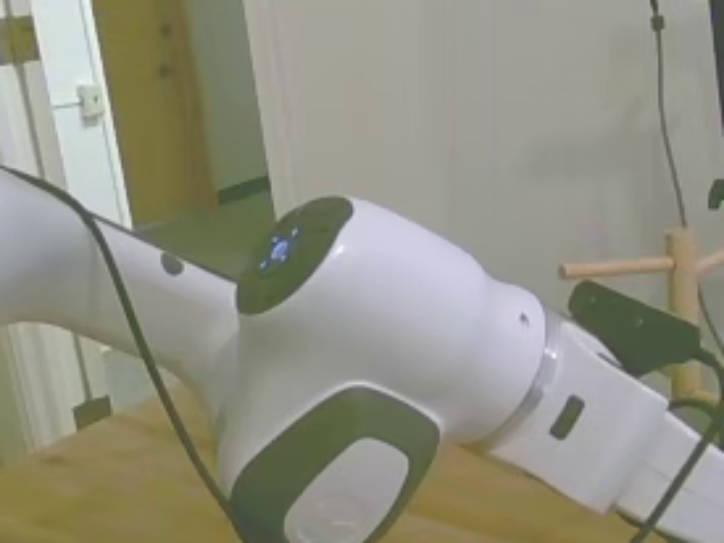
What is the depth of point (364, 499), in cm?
46.1
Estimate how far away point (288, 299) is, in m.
0.452
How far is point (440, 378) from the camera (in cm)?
47.7
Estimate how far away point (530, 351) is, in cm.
49.3
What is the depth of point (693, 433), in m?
0.471
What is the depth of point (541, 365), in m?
0.494
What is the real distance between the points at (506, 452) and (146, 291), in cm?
20.3
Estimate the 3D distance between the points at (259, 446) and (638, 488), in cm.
17.5
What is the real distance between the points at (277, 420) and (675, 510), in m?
0.186
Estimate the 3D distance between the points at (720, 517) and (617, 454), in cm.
6.0
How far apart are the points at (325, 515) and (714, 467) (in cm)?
17.9
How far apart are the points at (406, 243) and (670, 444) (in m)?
0.152
